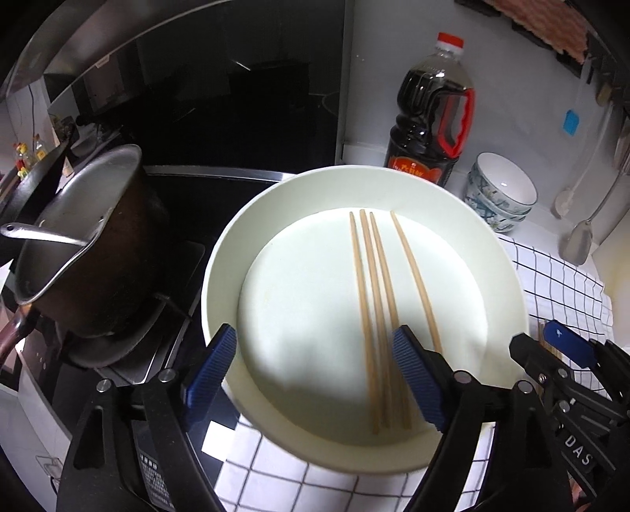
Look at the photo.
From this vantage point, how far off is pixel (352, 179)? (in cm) Close to 27 cm.
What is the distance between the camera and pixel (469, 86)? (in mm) Close to 182 mm.
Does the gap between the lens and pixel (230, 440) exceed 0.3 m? No.
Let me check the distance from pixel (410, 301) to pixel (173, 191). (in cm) It's about 42 cm.
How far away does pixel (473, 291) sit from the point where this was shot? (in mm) Maybe 237 mm.
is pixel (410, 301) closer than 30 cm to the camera Yes.
